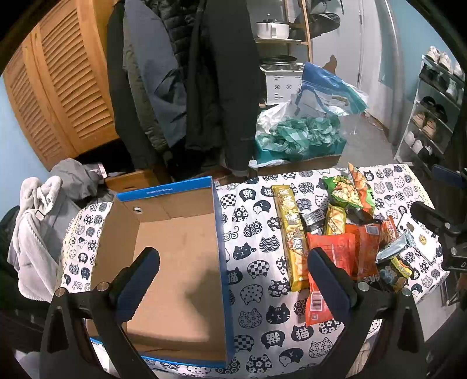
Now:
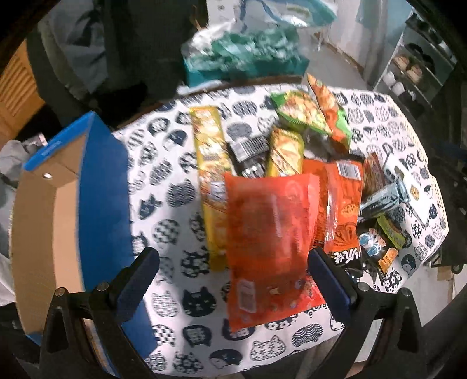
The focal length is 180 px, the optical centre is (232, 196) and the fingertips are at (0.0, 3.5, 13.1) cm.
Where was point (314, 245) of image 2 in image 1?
[352, 273]
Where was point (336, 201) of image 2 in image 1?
[364, 247]
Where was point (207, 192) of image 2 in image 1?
[292, 243]
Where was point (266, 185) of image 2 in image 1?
[328, 239]
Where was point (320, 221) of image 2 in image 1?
[355, 259]
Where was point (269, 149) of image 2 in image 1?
[325, 218]
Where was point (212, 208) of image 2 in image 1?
[295, 253]
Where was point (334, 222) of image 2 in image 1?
[363, 260]
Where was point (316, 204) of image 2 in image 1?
[353, 250]
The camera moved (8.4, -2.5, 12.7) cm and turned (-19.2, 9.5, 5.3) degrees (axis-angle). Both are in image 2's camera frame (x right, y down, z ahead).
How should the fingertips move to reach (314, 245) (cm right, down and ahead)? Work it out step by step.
Same point in image 1: (352, 273)
Lens distortion: too large to triangulate
Estimated depth ≈ 16.3 cm
Right of the camera ≈ 8.4 cm
Down from the camera ≈ 5.0 cm
Offset = (right, down, depth) - fingertips = (8.4, 5.0, 16.3) - (0.0, 3.5, 13.1) = (8.4, 1.5, 3.2) cm
Between the fingers? no
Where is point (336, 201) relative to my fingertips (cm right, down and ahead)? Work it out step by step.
Same point in image 1: (364, 247)
Lens distortion: too large to triangulate
Estimated depth ≈ 16.0 cm
Right of the camera ≈ 10.6 cm
Down from the camera ≈ 0.4 cm
Offset = (right, down, depth) - fingertips = (10.6, 0.4, 16.0) - (0.0, 3.5, 13.1) = (10.6, -3.1, 2.9) cm
Between the fingers? no
